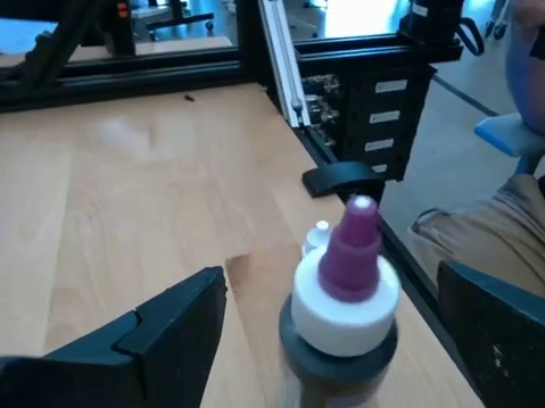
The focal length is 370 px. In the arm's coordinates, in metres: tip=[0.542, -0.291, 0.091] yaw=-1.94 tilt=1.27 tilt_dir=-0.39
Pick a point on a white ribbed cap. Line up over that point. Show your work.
White ribbed cap: at (319, 234)
Going straight down, the gripper lands at: (310, 403)
Gap right in the picture ~ 0.003 m
Gap up in the picture ~ 0.056 m
Picture right, in the arm's axes = (cos(yaw), sin(yaw)) = (cos(-1.94), sin(-1.94)) = (-0.361, -0.933)
Picture up, in the arm's axes = (-sin(yaw), cos(yaw)) = (0.933, -0.361)
Move = gap right * picture right + gap up * picture up = 0.003 * (-0.361, -0.933) + 0.056 * (0.933, -0.361) = (0.051, -0.023) m
Target = tip + move = (0.542, -0.291) + (0.051, -0.023) = (0.593, -0.314) m
Distance to move = sqrt(0.051**2 + (-0.023)**2) = 0.056 m
Lined up before the move (within 0.02 m)? 0.056 >= 0.02, so no
